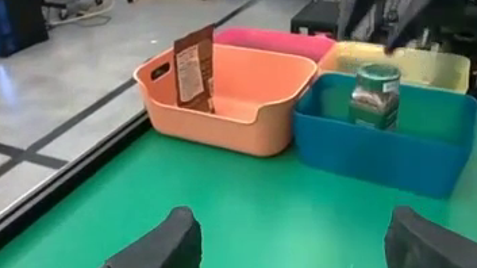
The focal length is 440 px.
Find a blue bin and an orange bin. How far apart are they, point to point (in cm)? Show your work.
Blue bin: pixel (411, 159), depth ≈ 45.7 cm
Orange bin: pixel (264, 77), depth ≈ 61.7 cm
Offset across the image ≈ 18.7 cm
Depth offset = 61.7 - 45.7 = 16.0 cm
Distance = sqrt(offset across the image^2 + depth offset^2) = sqrt(18.7^2 + 16.0^2) = 24.6 cm
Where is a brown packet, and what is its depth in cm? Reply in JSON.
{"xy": [195, 46], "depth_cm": 54.1}
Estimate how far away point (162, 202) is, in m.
0.462
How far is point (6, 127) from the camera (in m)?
2.453
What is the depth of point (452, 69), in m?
0.631
